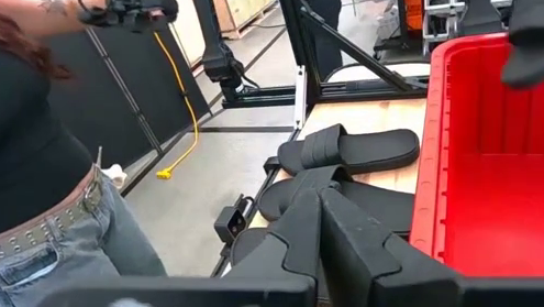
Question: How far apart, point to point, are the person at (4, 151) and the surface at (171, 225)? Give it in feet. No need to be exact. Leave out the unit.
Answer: 4

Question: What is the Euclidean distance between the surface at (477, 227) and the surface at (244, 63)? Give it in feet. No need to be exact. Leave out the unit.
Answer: 10

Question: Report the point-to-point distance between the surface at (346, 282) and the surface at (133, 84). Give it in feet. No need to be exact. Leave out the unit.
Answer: 9

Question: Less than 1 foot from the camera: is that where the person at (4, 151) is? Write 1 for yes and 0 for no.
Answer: 0

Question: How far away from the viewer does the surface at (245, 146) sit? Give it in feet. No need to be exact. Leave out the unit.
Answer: 8

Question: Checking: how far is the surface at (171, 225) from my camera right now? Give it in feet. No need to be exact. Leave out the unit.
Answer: 6

